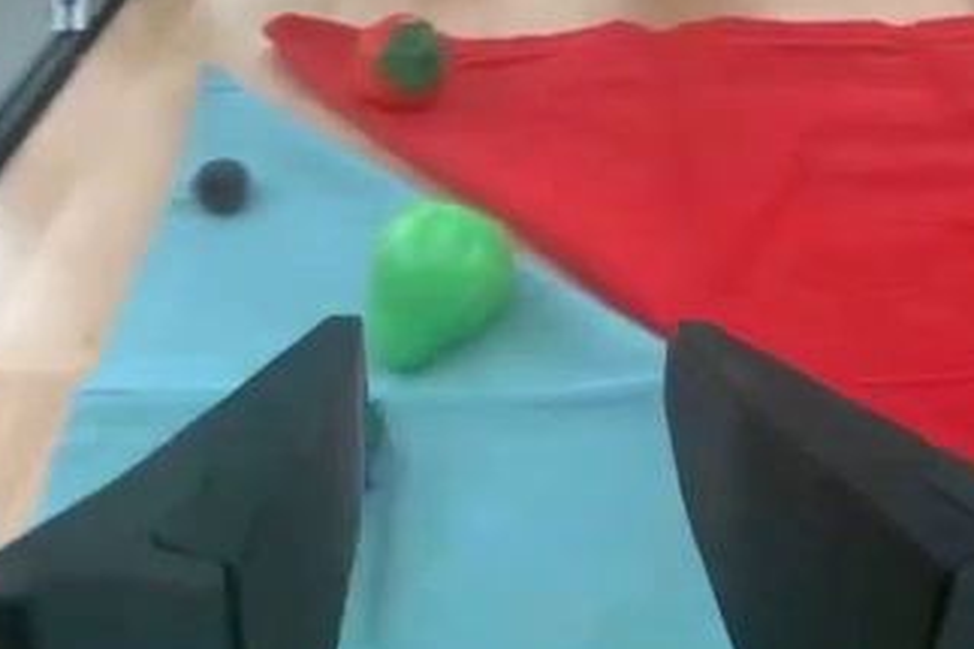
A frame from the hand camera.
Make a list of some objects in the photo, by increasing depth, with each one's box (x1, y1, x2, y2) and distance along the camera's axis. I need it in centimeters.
1. green toy pear: [365, 202, 516, 371], 33.3 cm
2. small black ball: [193, 160, 250, 214], 42.4 cm
3. red toy strawberry: [356, 15, 449, 109], 44.7 cm

